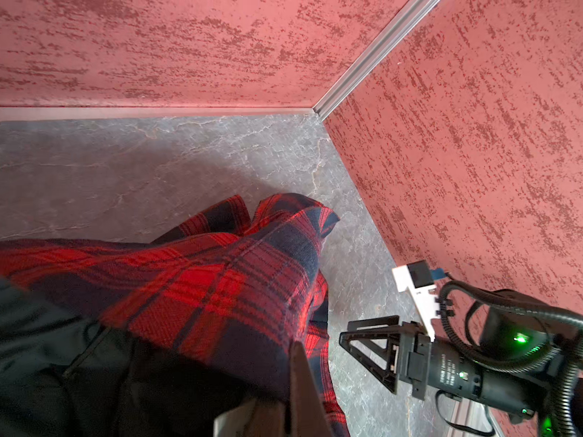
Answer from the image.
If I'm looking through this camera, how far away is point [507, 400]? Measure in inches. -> Point [507, 400] sits about 10.0 in away.
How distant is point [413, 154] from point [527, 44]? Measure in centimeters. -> Estimated: 23.8 cm.
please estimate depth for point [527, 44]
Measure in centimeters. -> Maybe 42.1 cm.
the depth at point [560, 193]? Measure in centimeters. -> Roughly 44.3 cm.
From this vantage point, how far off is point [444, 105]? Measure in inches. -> Close to 20.4 in.
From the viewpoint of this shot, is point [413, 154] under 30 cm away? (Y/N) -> N
